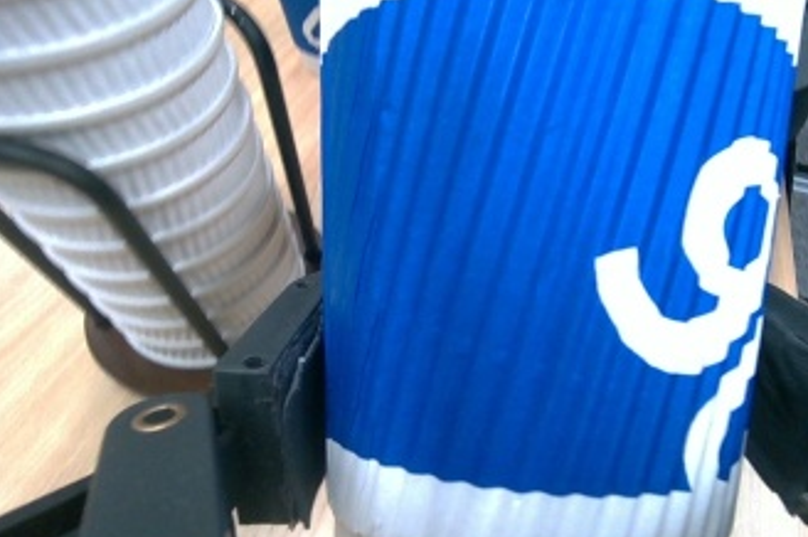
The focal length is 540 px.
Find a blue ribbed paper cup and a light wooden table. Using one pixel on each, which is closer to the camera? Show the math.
Blue ribbed paper cup: pixel (538, 262), depth ~ 5.7 cm
Light wooden table: pixel (8, 385), depth ~ 22.0 cm
Depths: 5.7 < 22.0
Answer: blue ribbed paper cup
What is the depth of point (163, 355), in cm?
21.3
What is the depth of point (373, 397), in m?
0.064
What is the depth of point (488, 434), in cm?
6.0
